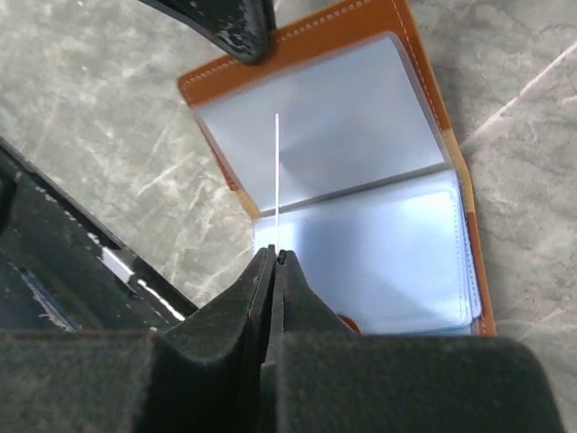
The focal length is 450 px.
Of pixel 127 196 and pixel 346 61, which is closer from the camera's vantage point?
pixel 346 61

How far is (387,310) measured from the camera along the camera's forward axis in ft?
0.530

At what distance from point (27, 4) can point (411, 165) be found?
1.034 feet

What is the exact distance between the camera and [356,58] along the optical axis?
0.514 feet

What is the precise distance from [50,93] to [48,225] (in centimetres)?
9.3

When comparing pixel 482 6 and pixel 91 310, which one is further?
pixel 91 310

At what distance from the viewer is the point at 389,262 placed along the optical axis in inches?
6.52

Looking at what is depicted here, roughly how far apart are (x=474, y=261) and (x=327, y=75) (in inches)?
3.43

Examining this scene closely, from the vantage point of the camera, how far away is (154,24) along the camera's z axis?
26.3cm

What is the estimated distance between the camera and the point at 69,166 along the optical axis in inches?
11.91

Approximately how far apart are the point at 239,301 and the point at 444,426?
71mm

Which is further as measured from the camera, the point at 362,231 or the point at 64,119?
the point at 64,119

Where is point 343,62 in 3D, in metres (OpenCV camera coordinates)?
(0.020, -0.056, 0.159)

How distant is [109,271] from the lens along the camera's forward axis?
0.284 metres

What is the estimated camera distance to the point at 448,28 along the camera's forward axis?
0.599 ft

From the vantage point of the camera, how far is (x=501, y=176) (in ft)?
0.573

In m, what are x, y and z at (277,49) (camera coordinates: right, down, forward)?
(-0.004, -0.061, 0.163)

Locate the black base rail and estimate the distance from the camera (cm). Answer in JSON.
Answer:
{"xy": [56, 247], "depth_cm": 30.9}
